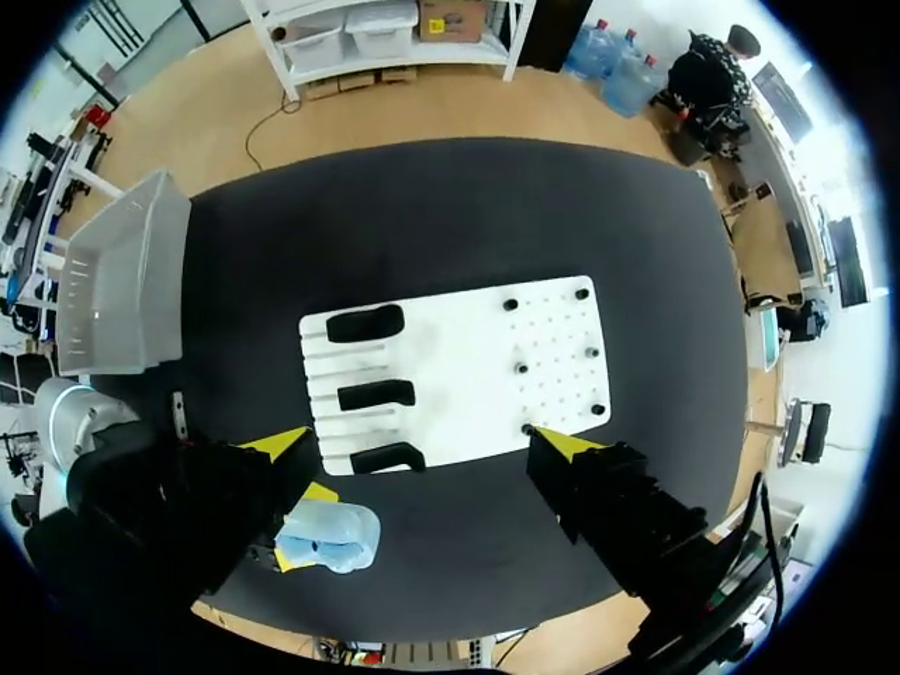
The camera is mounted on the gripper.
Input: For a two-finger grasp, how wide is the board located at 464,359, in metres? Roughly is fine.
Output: 0.16 metres
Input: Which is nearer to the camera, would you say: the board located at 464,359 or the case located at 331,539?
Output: the case
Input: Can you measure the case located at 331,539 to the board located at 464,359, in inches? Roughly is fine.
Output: 8 inches
